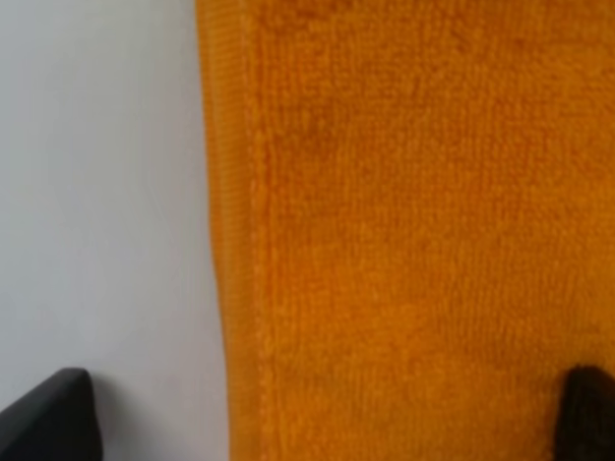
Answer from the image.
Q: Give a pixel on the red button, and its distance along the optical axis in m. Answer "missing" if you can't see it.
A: missing
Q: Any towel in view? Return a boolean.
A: True
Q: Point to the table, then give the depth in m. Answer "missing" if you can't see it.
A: <89, 192>, 0.109 meters
